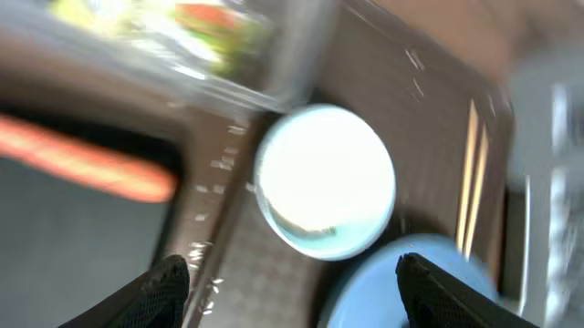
Suppose a robot drags the orange carrot a little to the left. Relative to the image, is that away from the centre or toward the centre? away from the centre
In a left-right mirrored copy of this photo, which side shows the orange carrot, left or right? right
